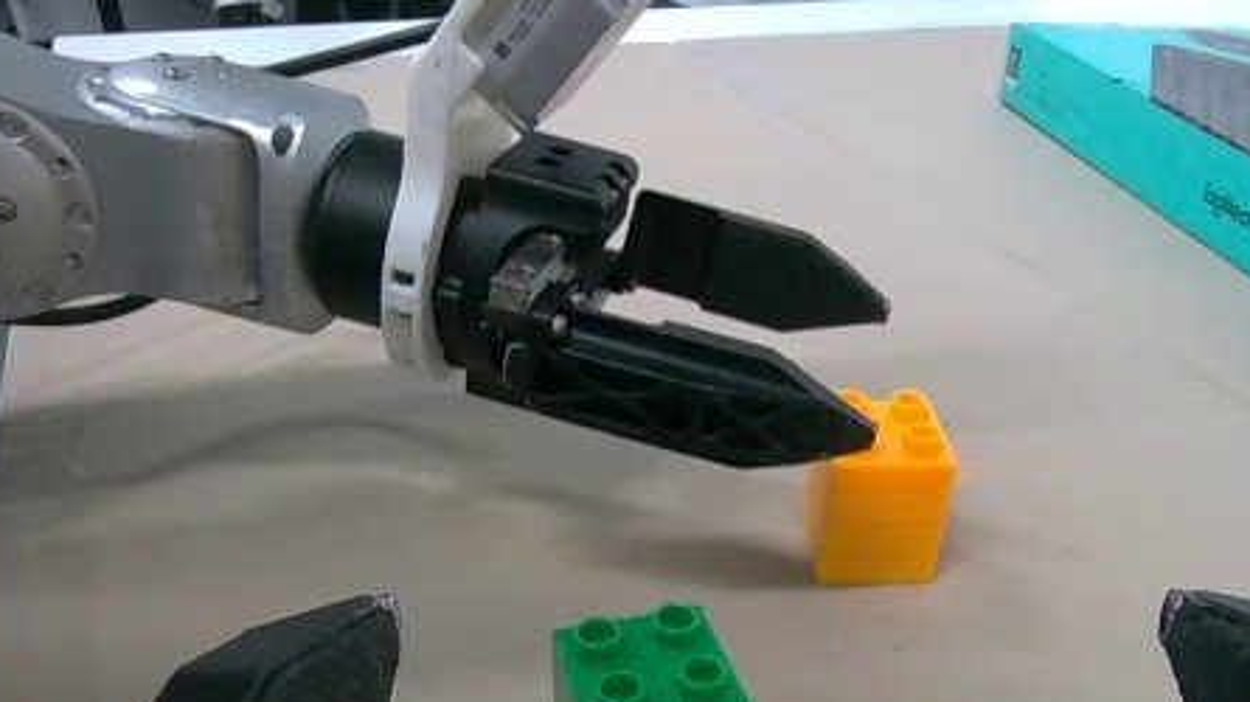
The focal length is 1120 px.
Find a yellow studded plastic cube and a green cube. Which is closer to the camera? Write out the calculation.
Yellow studded plastic cube: pixel (875, 504), depth ~ 26.3 cm
Green cube: pixel (700, 686), depth ~ 19.2 cm
Depths: 19.2 < 26.3
Closer to the camera: green cube
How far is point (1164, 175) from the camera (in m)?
0.505
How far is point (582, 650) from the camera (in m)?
0.199
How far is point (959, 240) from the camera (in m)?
0.467
